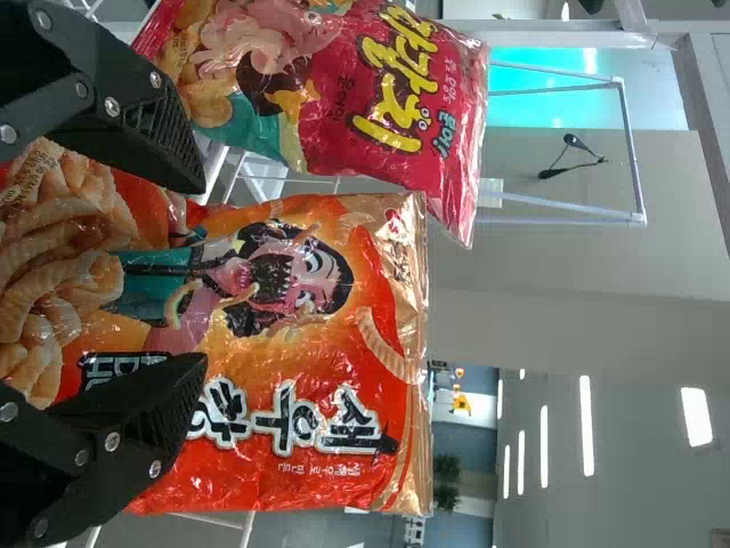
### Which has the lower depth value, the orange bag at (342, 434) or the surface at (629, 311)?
The orange bag at (342, 434).

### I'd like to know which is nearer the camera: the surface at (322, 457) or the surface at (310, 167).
The surface at (322, 457).

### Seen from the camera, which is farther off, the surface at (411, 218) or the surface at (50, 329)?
The surface at (411, 218).

